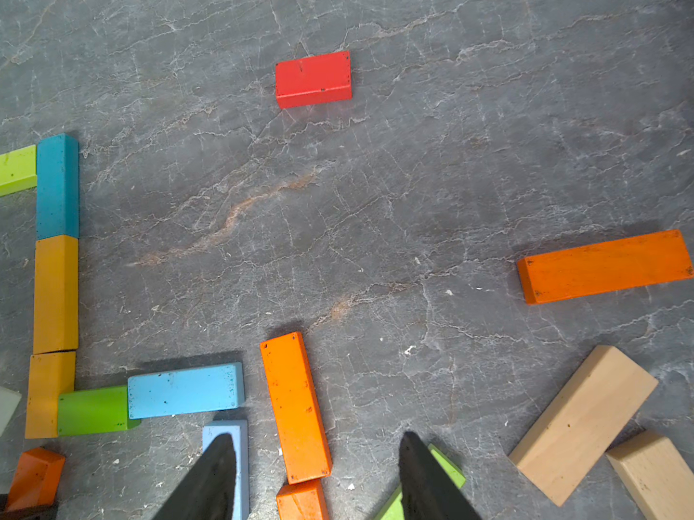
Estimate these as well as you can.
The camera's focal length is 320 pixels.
1. What three-part shift, in the hand's frame, reaches the red block at (x=311, y=81)?
0.3 inches left, 4.0 inches up and 9.0 inches forward.
2. wrist cam: the orange block at (x=642, y=261) above or below the jaws' center line, how far
0.2 inches up in the wrist view.
3. How far sideways must you move the gripper to be aligned with the light blue block at (x=205, y=389)?
3.3 inches left, roughly.
4. What is the Euclidean distance from the gripper fingertips to the yellow block at (x=58, y=251)?
It measures 11.6 inches.
5. Forward gap along the approach axis between gripper tips and the orange block at (x=642, y=261)?
4.8 inches in the pointing direction.
